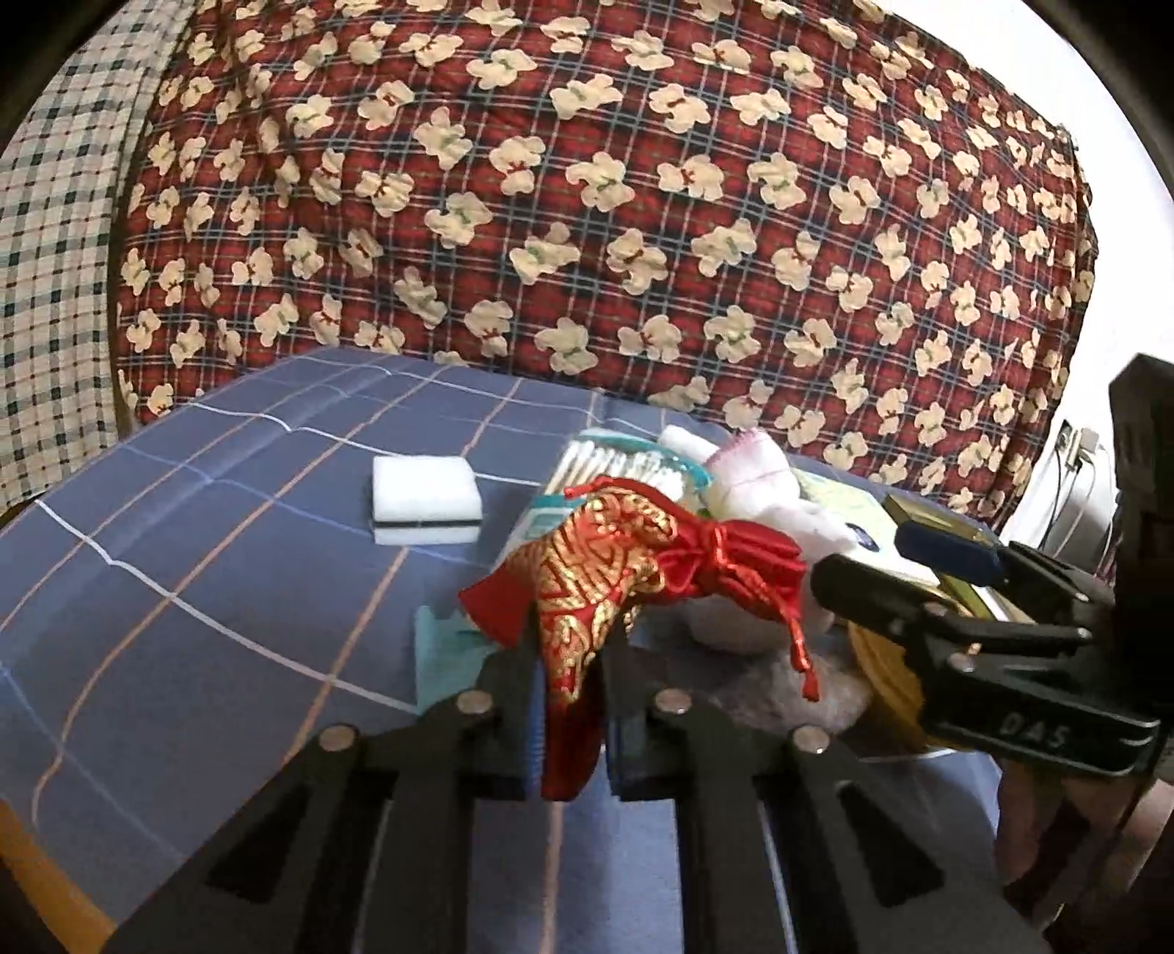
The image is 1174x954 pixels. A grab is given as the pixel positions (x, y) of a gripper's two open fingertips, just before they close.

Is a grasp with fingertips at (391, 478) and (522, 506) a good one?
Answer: No

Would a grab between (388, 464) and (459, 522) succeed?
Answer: No

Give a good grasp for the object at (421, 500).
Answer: [[353, 508], [489, 509]]

